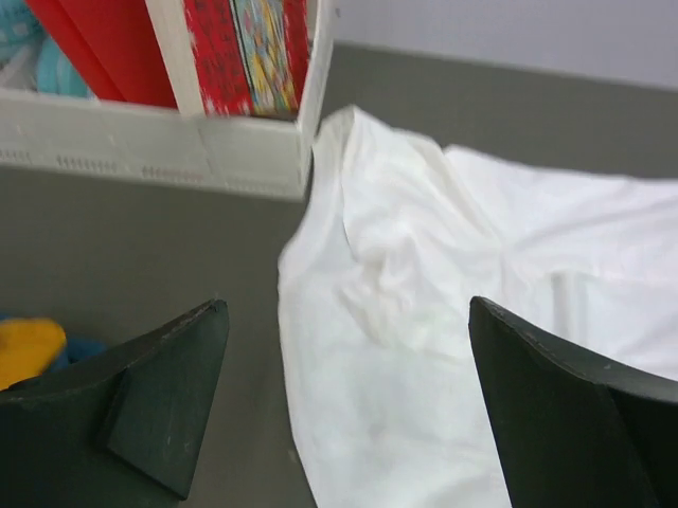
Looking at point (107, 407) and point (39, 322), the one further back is point (39, 322).
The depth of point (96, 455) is 7.3 centimeters.
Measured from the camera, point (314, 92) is 38.1 centimeters away.
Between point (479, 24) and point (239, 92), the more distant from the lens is point (479, 24).
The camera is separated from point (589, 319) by 34.2 centimeters.
